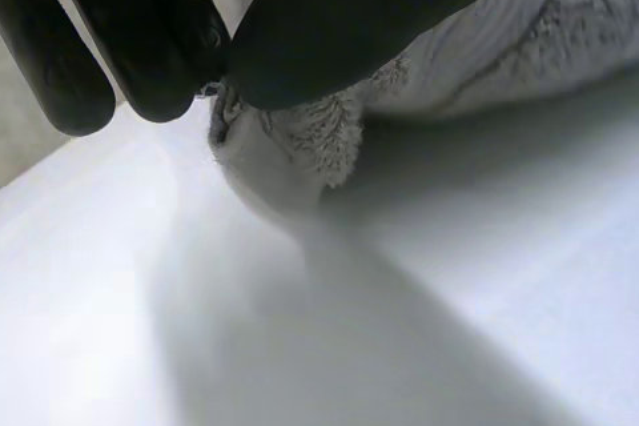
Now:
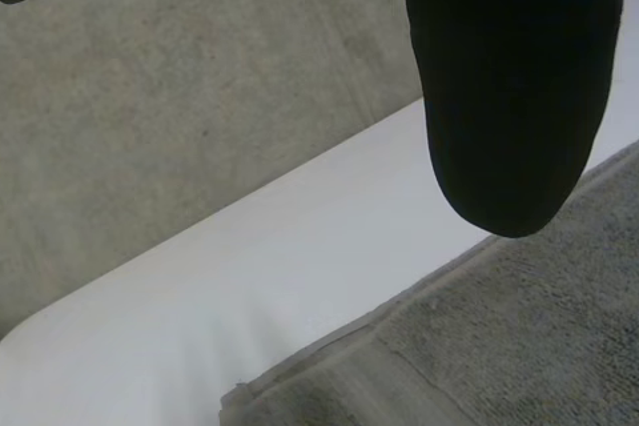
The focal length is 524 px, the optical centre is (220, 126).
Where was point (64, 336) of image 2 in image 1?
[22, 205]
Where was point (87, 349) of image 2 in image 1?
[45, 208]
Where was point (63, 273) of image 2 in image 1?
[14, 152]
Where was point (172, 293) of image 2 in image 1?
[128, 143]
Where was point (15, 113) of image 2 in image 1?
out of view
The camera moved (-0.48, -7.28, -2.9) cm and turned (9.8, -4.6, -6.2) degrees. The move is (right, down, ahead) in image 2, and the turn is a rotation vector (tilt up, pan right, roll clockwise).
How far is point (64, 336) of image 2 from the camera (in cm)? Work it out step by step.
In image 1: (22, 205)
Lens distortion: small
With the camera's turn undone = (22, 205) rotated by (-9.8, 4.6, 6.2) degrees = (50, 276)
Parallax in y = 276 - 336 = -60 px
Pixels from centre = 276 - 126 = 150 px
Depth = (focal length * move down - pixels from centre * move ahead) / parallax = (524 * (-7.28) - 150 * (-2.9)) / (-60) = (-3814.72 - (-435)) / (-60) = -3379.72 / (-60) = 56.3 cm
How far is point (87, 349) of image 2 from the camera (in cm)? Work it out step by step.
In image 1: (45, 208)
Lens distortion: small
With the camera's turn undone = (45, 208) rotated by (-9.8, 4.6, 6.2) degrees = (72, 282)
Parallax in y = 282 - 349 = -67 px
Pixels from centre = 282 - 126 = 156 px
Depth = (focal length * move down - pixels from centre * move ahead) / parallax = (524 * (-7.28) - 156 * (-2.9)) / (-67) = (-3814.72 - (-452.4)) / (-67) = -3362.32 / (-67) = 50.2 cm
